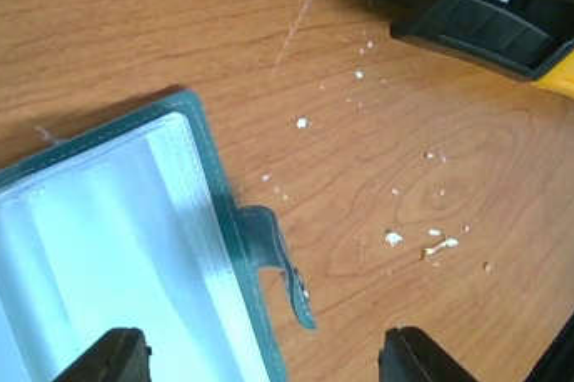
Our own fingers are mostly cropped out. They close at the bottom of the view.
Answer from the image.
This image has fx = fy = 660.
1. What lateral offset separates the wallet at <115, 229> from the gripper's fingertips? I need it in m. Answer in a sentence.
The TCP must translate sideways to align with the wallet at <115, 229>, by 0.035 m to the left.
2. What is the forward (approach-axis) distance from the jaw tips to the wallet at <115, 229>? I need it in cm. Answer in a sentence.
The along-axis distance from the fingertips to the wallet at <115, 229> works out to 6.2 cm.
